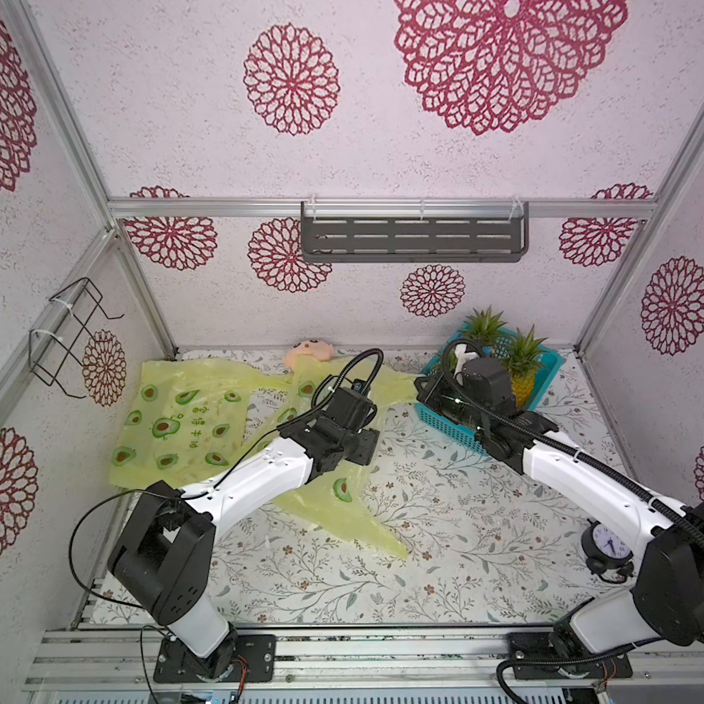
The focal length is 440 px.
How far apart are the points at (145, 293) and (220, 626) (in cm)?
82.9
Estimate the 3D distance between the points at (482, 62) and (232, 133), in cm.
47.4
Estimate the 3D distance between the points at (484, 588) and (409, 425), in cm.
40.0
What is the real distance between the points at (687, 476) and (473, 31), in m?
0.931
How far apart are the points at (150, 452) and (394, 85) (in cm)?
91.8
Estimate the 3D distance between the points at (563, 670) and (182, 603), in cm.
63.6
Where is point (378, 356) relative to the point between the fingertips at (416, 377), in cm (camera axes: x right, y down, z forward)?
-7.5, -3.3, -8.5
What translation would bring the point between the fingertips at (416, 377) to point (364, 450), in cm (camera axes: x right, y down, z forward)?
-10.0, 13.4, -4.0
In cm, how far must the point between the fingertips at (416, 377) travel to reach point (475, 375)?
21.4
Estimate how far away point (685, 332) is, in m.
0.912
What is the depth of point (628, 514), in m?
0.474
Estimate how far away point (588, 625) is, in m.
0.626
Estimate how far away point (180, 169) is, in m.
0.900
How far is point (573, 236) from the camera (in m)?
1.026
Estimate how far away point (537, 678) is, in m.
0.735
